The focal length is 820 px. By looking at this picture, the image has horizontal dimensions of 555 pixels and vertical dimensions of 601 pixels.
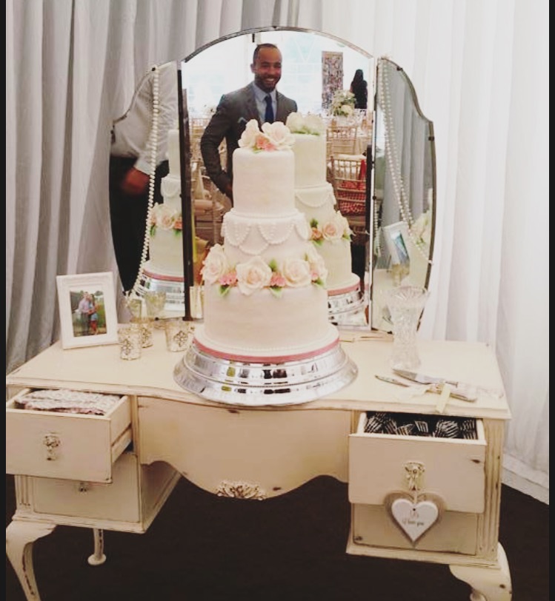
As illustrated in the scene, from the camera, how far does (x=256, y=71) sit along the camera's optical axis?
1.78 metres

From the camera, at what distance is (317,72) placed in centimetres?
177

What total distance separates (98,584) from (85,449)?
0.60 meters

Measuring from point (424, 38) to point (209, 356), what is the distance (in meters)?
1.14

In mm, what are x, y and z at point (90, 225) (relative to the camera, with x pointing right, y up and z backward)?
(-534, 214, -2350)

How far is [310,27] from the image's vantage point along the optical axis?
2318 mm

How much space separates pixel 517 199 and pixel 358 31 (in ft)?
2.10

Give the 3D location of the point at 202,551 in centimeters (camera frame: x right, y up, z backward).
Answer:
(-19, -64, -209)

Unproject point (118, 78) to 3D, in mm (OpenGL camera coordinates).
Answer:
(-444, 619, -2299)

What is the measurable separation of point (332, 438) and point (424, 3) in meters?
1.26

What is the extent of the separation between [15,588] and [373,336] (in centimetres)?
101

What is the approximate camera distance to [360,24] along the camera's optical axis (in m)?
2.28

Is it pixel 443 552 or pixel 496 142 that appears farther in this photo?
pixel 496 142

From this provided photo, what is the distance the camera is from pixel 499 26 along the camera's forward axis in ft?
6.97

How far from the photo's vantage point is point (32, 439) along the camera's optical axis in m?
1.53

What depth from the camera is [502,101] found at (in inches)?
85.2

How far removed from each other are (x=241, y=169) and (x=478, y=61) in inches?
36.7

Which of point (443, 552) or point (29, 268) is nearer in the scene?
point (443, 552)

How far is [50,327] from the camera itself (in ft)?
7.81

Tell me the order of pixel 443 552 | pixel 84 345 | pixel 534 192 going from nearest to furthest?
pixel 443 552 → pixel 84 345 → pixel 534 192

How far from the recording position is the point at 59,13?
2.20 m

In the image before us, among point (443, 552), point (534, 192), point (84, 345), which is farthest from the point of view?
point (534, 192)
